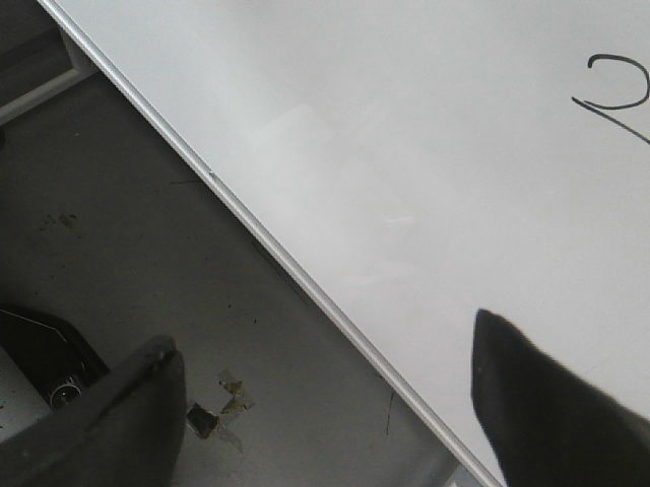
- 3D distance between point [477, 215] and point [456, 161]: 5 cm
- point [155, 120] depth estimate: 52 cm
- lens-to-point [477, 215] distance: 39 cm
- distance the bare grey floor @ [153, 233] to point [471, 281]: 94 cm
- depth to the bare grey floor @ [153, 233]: 119 cm
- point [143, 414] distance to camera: 9 cm
